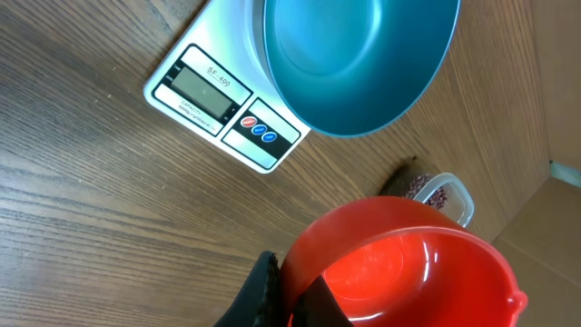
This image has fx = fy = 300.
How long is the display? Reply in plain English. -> The true length of the display, not its pixel size, is 2.0in.
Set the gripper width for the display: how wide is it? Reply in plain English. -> Width-wise, the display comes in at 0.8in.
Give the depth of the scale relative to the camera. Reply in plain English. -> Seen from the camera, the scale lies at a depth of 9.9in.
